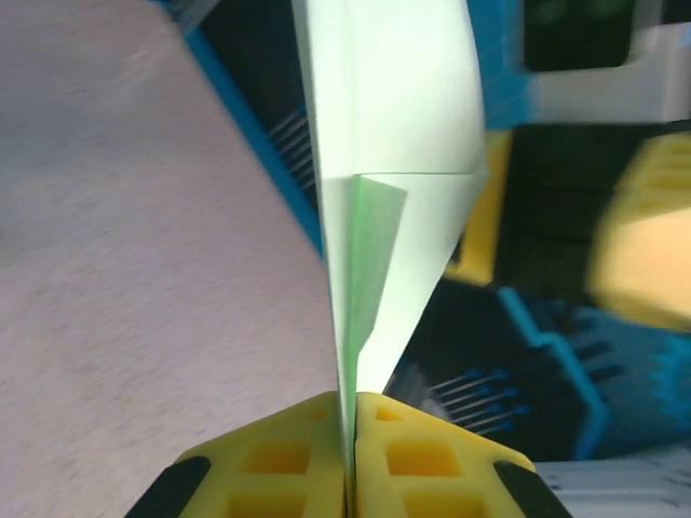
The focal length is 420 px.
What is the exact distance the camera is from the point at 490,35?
0.577 metres

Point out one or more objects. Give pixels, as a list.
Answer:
- paper (389,130)

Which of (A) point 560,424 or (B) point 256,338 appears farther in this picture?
(A) point 560,424

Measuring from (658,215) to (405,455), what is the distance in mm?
76

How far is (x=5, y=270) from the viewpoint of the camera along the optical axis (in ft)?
1.023

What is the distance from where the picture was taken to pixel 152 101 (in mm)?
536

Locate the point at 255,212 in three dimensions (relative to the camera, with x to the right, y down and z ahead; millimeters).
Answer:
(-128, -66, 599)

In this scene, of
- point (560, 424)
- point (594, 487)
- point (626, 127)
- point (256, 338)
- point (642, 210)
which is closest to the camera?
point (642, 210)

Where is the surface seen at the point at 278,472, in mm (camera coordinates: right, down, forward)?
(-11, 35, 69)

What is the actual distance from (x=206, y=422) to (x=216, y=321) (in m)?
0.107

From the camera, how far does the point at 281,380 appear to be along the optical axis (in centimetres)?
48.4

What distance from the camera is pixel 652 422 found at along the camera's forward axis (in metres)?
0.639

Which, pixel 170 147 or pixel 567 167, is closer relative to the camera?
pixel 567 167

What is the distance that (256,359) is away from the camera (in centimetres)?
46.8

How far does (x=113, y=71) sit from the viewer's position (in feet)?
1.660

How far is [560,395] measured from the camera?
67.9cm

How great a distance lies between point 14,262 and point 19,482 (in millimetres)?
157

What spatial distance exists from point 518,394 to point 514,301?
0.167 m
